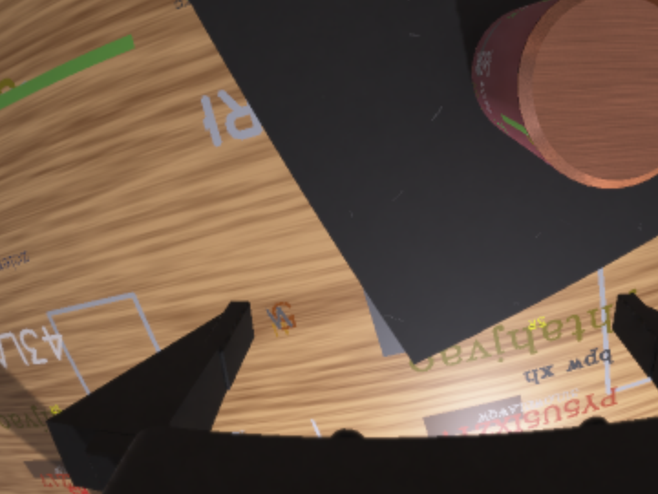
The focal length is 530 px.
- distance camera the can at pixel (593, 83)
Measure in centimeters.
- 15 centimeters
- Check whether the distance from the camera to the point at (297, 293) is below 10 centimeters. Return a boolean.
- False
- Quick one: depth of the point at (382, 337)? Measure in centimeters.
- 32 centimeters
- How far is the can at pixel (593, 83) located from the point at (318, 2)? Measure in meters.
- 0.16 meters
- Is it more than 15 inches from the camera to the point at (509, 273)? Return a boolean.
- False
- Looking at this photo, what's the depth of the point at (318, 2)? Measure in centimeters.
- 25 centimeters
